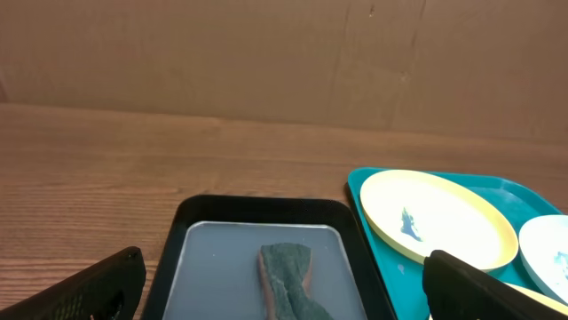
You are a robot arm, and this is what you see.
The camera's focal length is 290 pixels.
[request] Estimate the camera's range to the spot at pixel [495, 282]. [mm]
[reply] 70mm
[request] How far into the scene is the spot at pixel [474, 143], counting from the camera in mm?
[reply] 632mm
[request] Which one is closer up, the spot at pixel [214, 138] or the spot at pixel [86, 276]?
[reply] the spot at pixel [86, 276]
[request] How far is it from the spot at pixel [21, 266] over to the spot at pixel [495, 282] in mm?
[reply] 359mm
